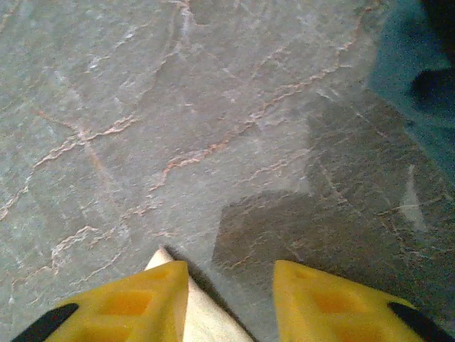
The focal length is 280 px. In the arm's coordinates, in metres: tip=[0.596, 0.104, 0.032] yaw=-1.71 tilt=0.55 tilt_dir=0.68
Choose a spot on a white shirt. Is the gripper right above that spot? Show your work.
White shirt: pixel (200, 319)
Going straight down, the gripper lands at: (239, 265)
Error right in the image ≈ -0.016 m
Error up in the image ≈ -0.023 m
Image right, in the arm's axes = (cos(yaw), sin(yaw)) = (cos(-1.71), sin(-1.71)) = (-0.139, -0.990)
Image up, in the arm's axes = (-sin(yaw), cos(yaw)) = (0.990, -0.139)
Move = error right × image right + error up × image up = -0.016 × (-0.139, -0.990) + (-0.023) × (0.990, -0.139) = (-0.021, 0.019) m
Goal = tip + move = (0.596, 0.104) + (-0.021, 0.019) = (0.575, 0.123) m
Distance to move = √((-0.021)² + 0.019²) = 0.028 m
Lined up (within 0.02 m)? 0.028 ≥ 0.02, so no
